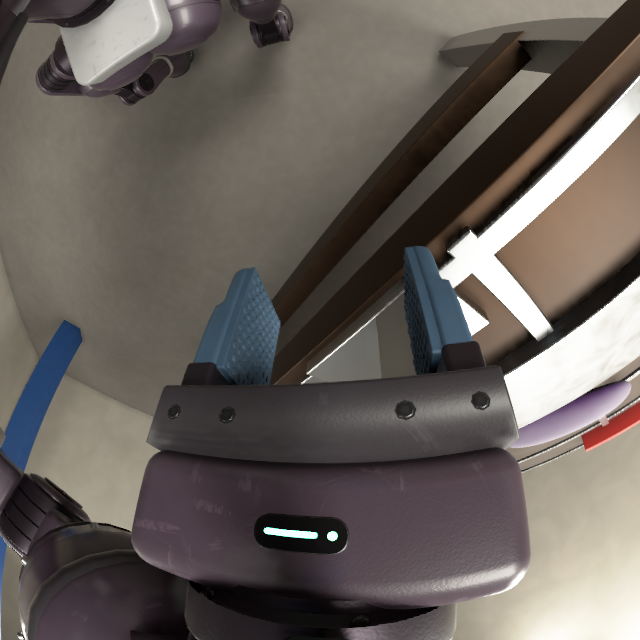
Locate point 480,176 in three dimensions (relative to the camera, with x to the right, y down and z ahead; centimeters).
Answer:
(10.9, -9.7, 15.9)

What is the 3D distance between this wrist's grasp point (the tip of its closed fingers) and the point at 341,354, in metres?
0.138

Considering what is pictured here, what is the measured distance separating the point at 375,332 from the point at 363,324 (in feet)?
0.044

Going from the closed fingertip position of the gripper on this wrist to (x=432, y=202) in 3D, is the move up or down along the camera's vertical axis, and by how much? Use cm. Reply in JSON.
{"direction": "up", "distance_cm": 7.7}

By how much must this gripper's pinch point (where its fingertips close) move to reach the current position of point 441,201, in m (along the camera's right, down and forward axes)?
(0.084, -0.074, 0.060)

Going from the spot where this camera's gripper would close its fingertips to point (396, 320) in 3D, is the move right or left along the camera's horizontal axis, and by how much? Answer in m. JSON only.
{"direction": "right", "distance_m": 0.046}

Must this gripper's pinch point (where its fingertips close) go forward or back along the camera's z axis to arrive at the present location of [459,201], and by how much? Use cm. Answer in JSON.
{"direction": "forward", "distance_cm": 4.1}

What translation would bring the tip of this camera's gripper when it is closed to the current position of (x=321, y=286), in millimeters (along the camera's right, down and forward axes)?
(0, -141, 1204)

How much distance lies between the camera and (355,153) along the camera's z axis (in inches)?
34.52

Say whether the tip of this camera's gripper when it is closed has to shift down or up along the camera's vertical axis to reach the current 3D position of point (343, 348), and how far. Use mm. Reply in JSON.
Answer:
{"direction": "down", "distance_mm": 39}

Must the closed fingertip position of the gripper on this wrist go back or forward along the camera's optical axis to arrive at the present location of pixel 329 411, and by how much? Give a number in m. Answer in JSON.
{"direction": "back", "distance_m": 0.067}

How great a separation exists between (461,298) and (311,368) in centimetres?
15.5

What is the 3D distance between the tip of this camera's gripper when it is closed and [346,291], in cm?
14.2

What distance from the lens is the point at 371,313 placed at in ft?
0.746

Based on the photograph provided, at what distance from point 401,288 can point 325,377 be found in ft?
0.427

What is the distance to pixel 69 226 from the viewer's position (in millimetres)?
1070

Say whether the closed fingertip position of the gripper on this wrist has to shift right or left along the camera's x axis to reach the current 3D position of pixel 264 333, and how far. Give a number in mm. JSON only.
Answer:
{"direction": "left", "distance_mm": 31}

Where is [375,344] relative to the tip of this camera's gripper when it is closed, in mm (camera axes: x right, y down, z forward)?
(41, 35, 117)

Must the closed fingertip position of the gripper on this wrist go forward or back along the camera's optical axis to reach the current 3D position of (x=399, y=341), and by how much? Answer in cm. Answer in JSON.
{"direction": "forward", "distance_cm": 5.2}

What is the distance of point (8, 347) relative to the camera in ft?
5.128
